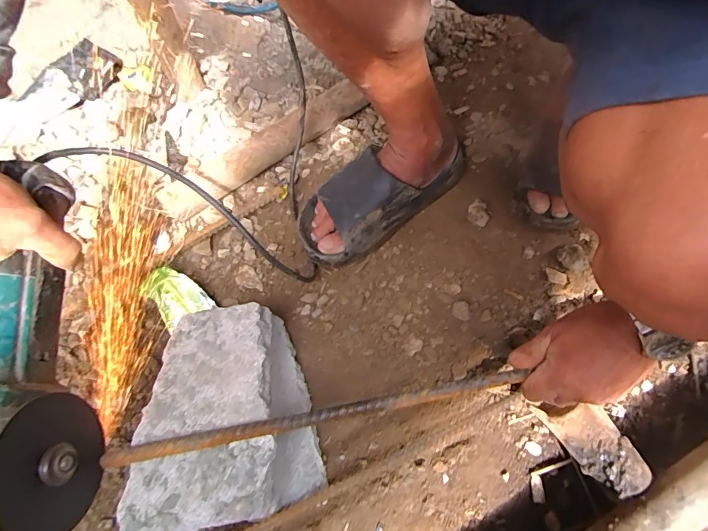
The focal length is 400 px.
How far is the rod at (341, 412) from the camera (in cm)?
34.3
